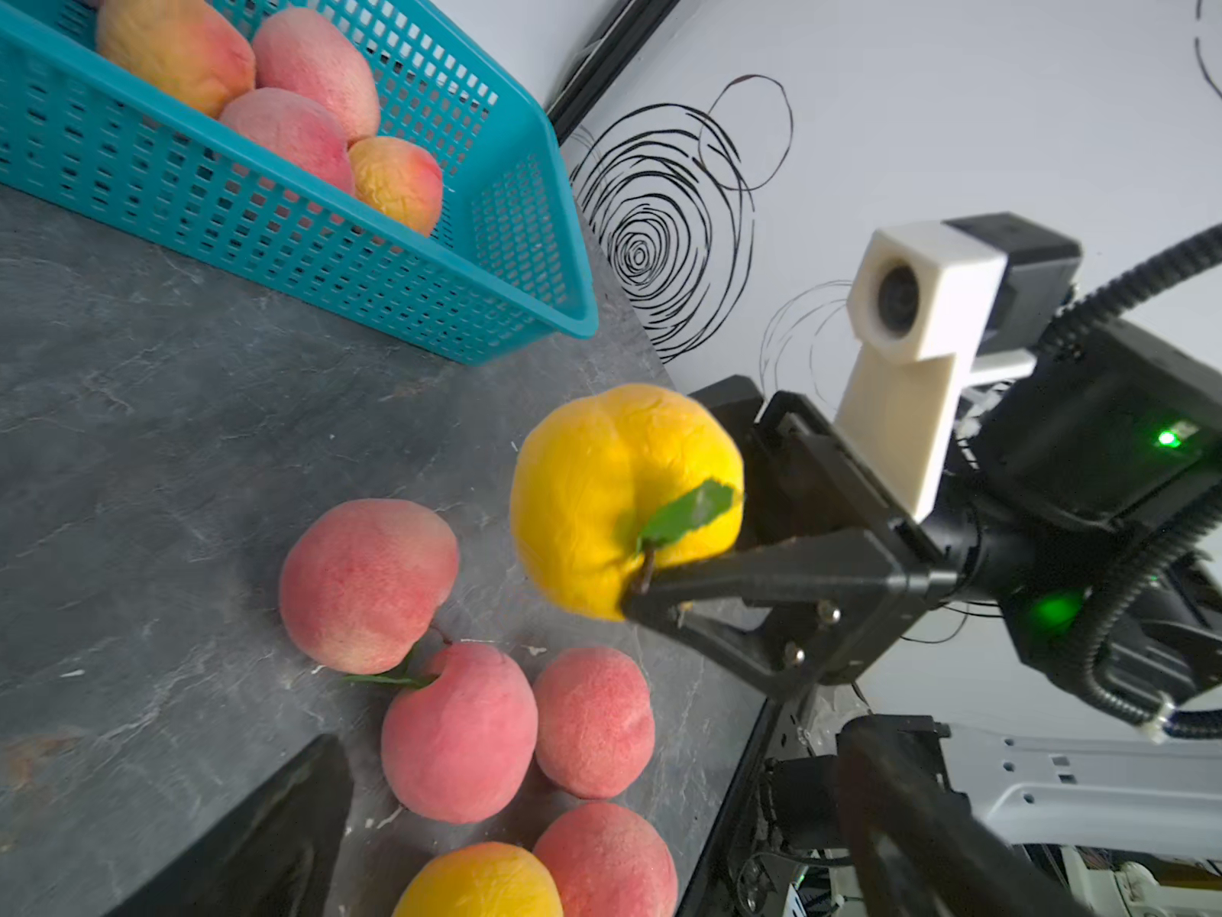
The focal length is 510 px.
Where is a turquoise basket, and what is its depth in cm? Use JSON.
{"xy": [47, 119], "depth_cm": 20.7}
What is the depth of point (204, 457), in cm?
25.4
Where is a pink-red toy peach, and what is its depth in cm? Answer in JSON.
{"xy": [312, 62], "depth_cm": 32.6}
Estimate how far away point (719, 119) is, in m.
0.657
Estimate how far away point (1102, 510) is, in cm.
19.0
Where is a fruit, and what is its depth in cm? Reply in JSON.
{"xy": [368, 575], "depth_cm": 22.0}
